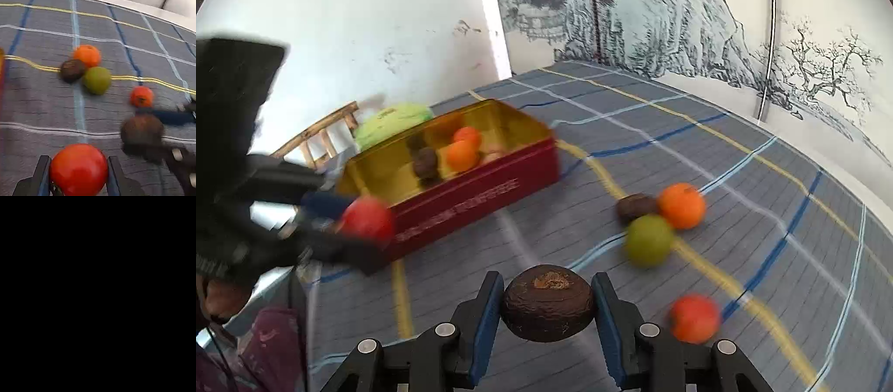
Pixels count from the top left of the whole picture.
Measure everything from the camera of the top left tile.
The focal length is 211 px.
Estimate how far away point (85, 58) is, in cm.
30.2
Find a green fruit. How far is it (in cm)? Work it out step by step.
Location: (97, 80)
Edges: (89, 92), (105, 68)
Span in the image = √((105 - 89)² + (92 - 68)²) = 29 px
Physical span ≈ 4.0 cm
Distance = focal length · physical span / span in the image = 211 · 4.0 / 29 = 29.1 cm
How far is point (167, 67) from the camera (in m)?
0.392
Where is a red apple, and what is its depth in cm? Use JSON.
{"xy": [79, 172], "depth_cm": 9.7}
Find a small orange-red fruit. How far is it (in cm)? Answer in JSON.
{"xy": [141, 96], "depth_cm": 27.9}
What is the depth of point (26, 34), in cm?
35.7
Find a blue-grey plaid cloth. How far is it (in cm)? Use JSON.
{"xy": [47, 30], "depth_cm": 37.9}
